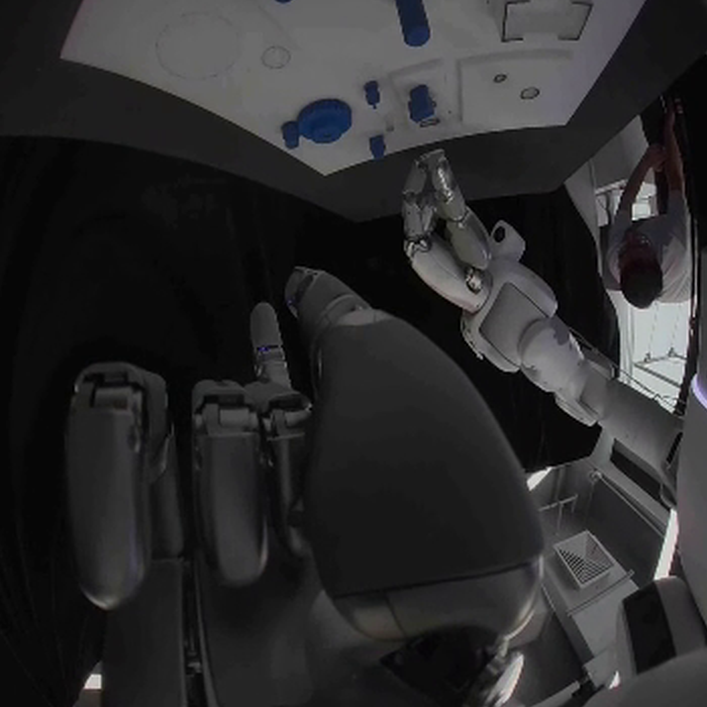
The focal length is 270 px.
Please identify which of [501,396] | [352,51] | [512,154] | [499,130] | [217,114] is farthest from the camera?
[501,396]

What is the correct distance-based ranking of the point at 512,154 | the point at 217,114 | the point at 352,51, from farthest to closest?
the point at 512,154 → the point at 217,114 → the point at 352,51

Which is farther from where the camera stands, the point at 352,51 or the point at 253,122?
the point at 253,122

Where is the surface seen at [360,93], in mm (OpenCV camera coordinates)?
(11, -217, 234)

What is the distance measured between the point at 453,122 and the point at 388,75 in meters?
0.128

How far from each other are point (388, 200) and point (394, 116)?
38.9 cm

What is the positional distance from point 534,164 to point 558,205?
3.445 feet

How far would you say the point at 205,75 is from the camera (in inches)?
6.24

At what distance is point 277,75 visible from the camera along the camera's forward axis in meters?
0.187

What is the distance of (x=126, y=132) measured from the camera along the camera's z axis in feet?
0.590

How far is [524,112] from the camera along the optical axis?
25.2 cm

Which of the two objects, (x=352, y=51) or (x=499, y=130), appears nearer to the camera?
(x=352, y=51)

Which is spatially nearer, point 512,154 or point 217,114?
point 217,114

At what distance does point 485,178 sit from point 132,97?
24.57 inches

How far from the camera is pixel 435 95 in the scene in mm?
235

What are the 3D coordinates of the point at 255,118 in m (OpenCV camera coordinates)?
(-0.102, -0.205, 0.238)

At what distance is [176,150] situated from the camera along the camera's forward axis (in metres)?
0.251

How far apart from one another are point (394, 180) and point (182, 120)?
1.366ft

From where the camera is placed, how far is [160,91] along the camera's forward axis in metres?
0.155

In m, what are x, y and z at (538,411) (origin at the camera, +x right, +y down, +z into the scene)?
(0.931, 0.227, 1.181)

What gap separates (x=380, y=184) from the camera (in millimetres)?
531

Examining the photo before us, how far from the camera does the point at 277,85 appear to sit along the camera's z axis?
200 mm

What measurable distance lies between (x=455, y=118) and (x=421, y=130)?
4.9cm
